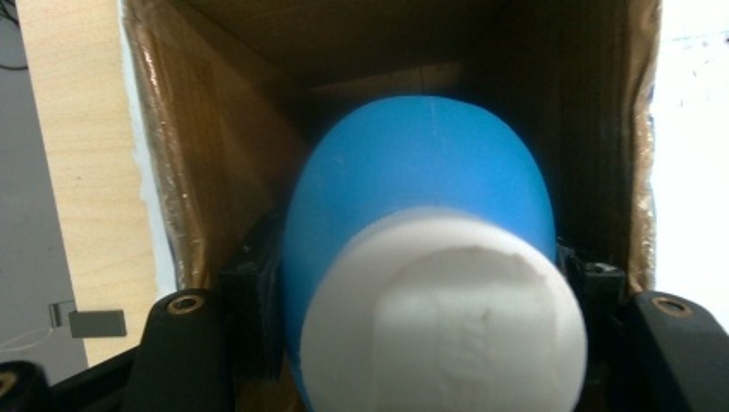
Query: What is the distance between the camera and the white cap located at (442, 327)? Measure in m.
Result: 0.055 meters from the camera.
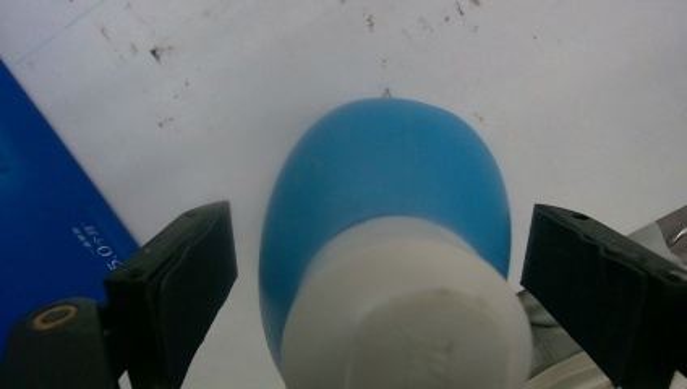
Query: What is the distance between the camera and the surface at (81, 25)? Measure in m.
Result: 0.210 meters from the camera.
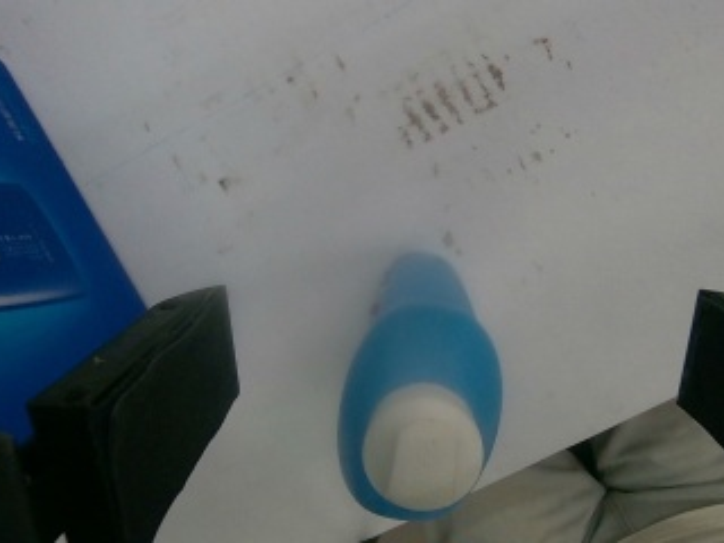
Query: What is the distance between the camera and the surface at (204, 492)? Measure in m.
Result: 0.346 meters from the camera.
